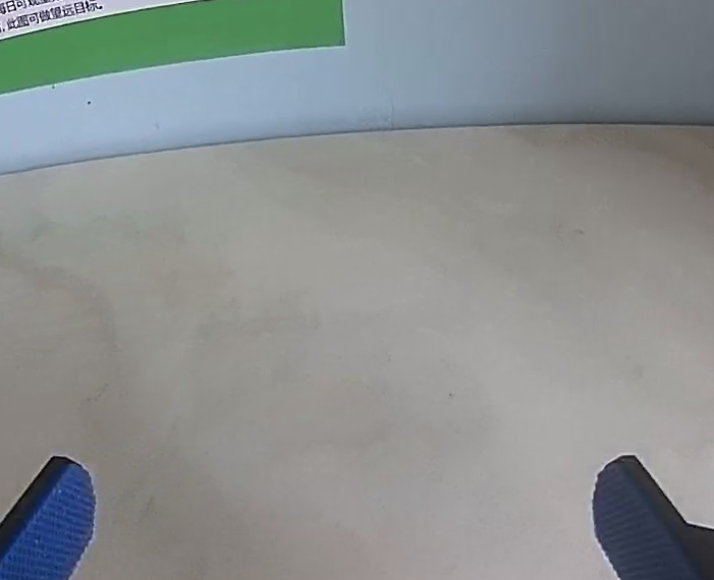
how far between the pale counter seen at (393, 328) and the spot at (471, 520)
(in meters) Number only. 0.125
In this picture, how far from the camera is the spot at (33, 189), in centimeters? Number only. 49.6
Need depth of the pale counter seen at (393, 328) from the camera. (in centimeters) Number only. 35.7
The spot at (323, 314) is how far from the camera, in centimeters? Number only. 36.8
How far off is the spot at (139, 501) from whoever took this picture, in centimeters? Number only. 28.5
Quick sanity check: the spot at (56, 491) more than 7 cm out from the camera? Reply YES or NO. YES.
